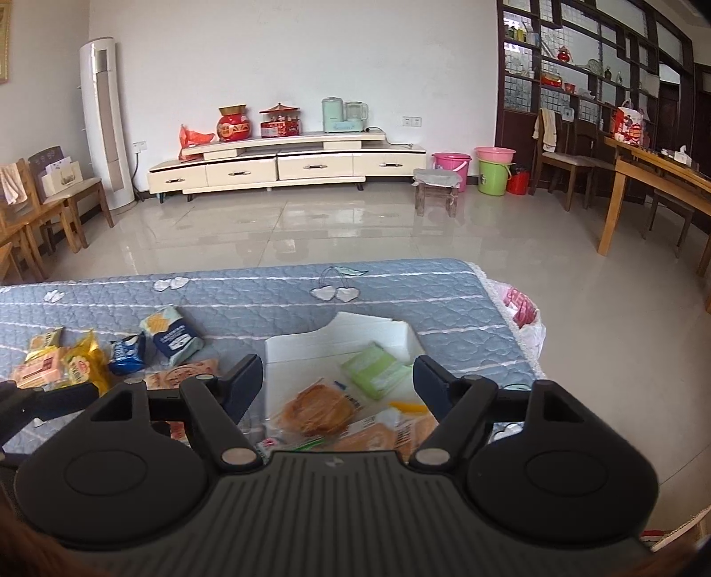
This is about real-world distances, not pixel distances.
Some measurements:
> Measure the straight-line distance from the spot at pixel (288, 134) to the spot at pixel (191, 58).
~3.8ft
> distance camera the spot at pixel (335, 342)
~1.2ft
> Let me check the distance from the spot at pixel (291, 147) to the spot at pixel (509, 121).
~6.3ft
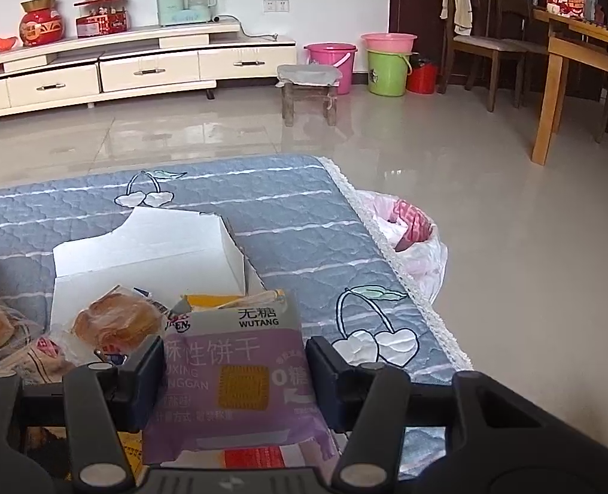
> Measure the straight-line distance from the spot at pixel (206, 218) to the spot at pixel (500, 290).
~3.4ft
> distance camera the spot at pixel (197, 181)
~1.7ft
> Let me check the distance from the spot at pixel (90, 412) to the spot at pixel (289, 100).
~6.8ft
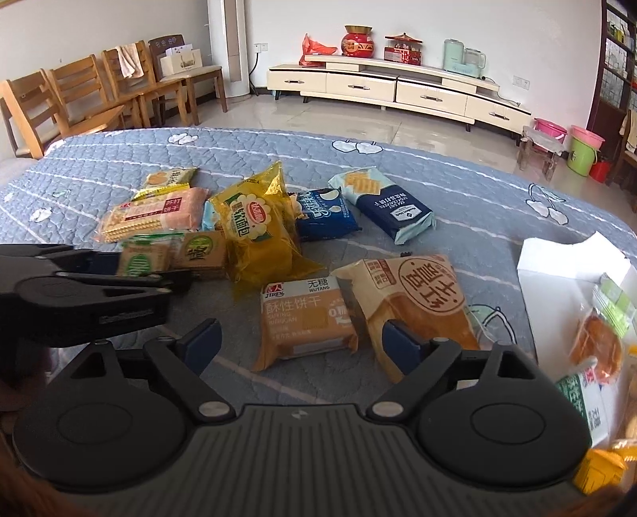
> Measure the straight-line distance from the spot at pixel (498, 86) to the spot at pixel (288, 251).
~8.1ft
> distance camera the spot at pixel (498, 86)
~5.4ft
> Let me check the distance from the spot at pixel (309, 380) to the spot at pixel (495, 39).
~9.1ft
